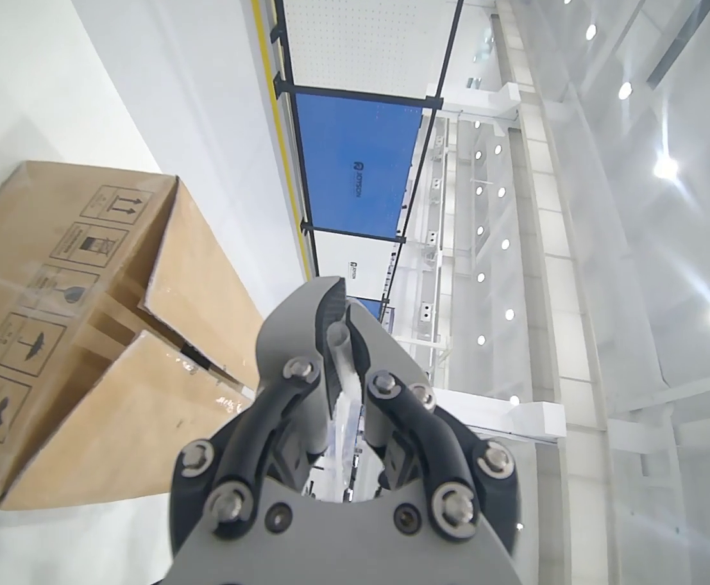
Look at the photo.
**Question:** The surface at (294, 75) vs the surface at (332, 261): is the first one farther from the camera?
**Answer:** No.

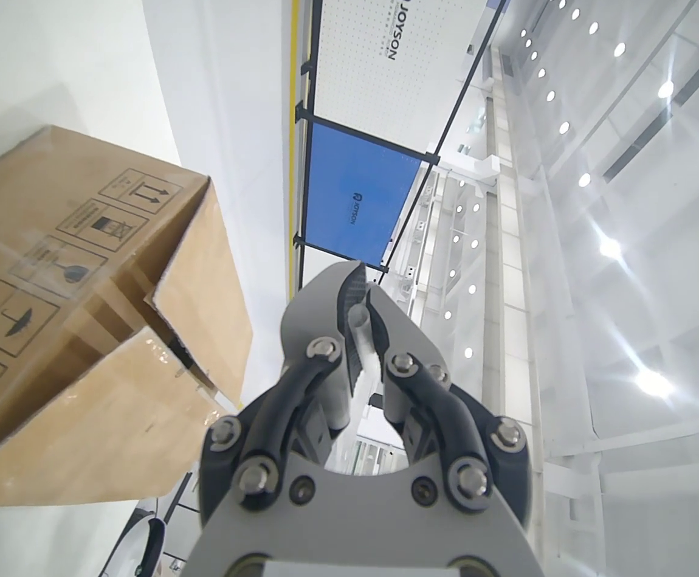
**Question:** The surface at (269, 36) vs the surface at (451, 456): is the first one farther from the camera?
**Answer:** Yes.

